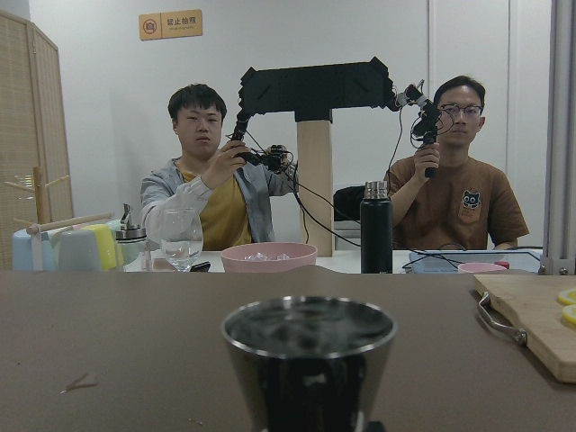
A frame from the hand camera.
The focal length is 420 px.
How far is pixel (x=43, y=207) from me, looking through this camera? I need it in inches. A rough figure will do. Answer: Pixel (x=43, y=207) sits about 42 in away.
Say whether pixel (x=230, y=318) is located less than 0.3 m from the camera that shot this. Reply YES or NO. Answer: YES
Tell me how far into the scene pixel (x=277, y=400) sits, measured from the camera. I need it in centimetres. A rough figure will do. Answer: 14 cm, roughly.
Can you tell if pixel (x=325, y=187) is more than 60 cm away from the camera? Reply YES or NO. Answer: YES
